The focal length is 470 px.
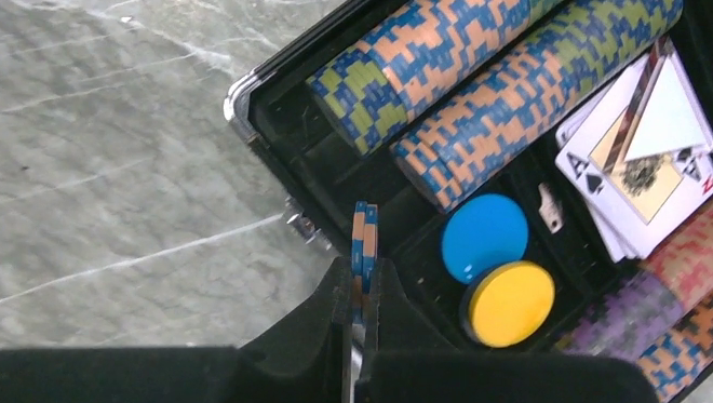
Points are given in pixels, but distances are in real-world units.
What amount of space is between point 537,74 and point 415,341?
6.02 inches

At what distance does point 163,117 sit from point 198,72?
24 mm

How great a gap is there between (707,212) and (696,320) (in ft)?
0.21

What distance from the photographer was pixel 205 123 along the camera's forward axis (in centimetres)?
21.2

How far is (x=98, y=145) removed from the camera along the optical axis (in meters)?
0.20

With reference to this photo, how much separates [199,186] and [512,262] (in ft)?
0.54

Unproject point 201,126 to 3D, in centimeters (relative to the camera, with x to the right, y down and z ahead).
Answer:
(-6.8, -3.3, 21.2)

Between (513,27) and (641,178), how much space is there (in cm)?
11.7

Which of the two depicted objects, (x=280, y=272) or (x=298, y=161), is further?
(x=280, y=272)

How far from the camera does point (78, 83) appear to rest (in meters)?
0.20

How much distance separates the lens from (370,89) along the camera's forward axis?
0.18 metres

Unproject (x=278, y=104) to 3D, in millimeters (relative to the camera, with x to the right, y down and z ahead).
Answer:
(-31, -38, 189)

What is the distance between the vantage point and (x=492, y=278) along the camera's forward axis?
0.778ft

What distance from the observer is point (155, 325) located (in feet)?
0.74

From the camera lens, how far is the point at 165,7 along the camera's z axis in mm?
199

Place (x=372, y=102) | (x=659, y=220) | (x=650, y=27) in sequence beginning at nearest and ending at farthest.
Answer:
(x=372, y=102) < (x=650, y=27) < (x=659, y=220)

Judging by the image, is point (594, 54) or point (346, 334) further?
point (594, 54)

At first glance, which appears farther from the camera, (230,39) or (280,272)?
(280,272)

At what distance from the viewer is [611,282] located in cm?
25.5

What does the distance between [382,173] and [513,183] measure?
72mm

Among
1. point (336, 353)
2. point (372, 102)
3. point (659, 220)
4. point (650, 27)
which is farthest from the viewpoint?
point (659, 220)

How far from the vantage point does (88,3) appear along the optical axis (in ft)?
0.63

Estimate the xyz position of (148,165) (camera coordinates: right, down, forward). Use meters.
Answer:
(-0.091, -0.015, 0.210)
